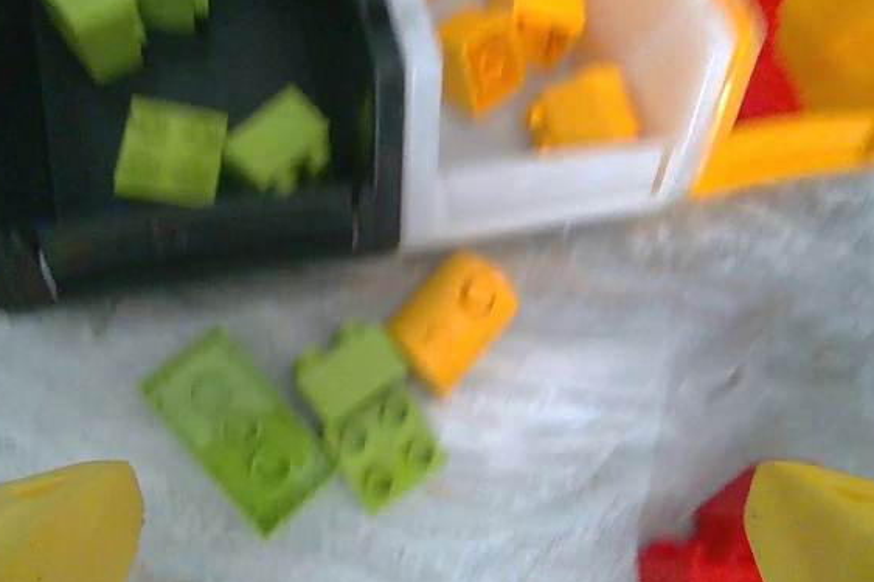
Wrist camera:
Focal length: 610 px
[request] Which side of the orange-yellow bin at pixel (798, 143) would you tap to send it toward the middle of the picture, right or left?
[reply] right
[request] If the photo were rotated 360 degrees, which side would the long flat plate at pixel (233, 427) end up on, right or left?
[reply] left
